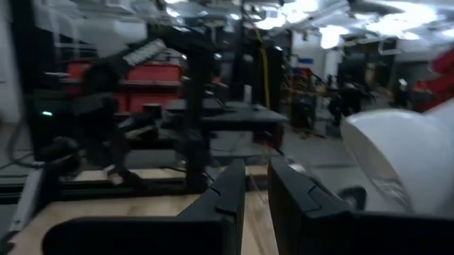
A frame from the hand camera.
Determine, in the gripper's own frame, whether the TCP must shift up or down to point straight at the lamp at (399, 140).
down
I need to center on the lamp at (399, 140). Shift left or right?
right
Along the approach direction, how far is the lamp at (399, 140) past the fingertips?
11.3 cm
